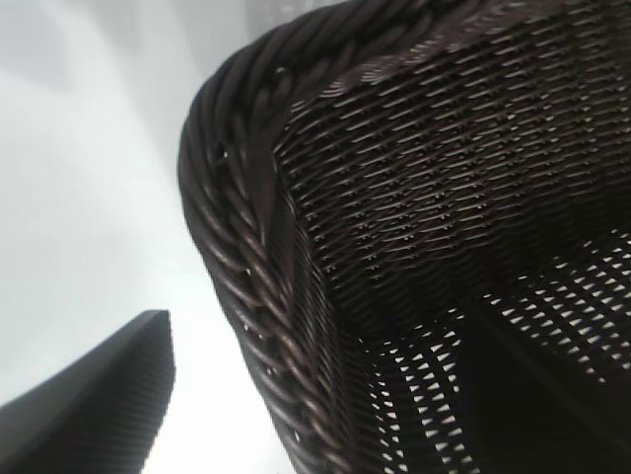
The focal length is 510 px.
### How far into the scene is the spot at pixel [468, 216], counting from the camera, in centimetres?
About 25.6 centimetres from the camera.

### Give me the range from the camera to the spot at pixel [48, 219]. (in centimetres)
22.0 centimetres from the camera.

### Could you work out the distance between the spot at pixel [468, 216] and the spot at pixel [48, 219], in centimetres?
They're about 19.4 centimetres apart.

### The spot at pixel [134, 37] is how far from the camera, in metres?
About 0.214 metres from the camera.

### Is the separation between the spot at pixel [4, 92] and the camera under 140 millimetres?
no

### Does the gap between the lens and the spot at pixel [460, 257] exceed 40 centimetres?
no

